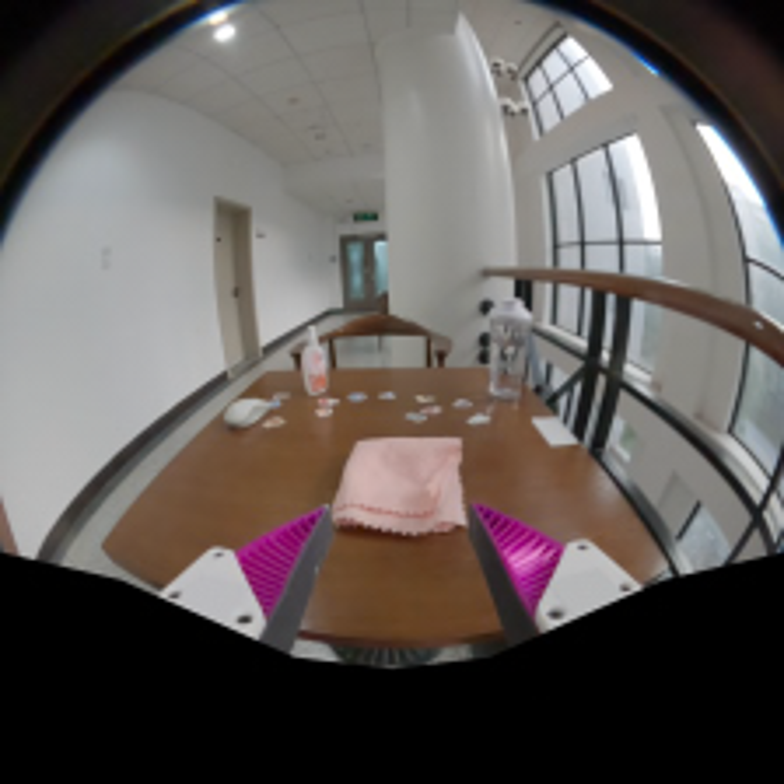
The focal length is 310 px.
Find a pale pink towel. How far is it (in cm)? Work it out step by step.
Position in the image: (397, 484)
Endpoints: (341, 486), (460, 486)
Apparent span = 460 - 341 = 119 px
Physical span ≈ 14.4 cm
Depth = focal length × physical span / apparent span = 310 × 14.4 / 119 = 37.5 cm
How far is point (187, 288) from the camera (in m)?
2.23
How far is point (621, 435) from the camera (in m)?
2.63
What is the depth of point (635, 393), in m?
0.45
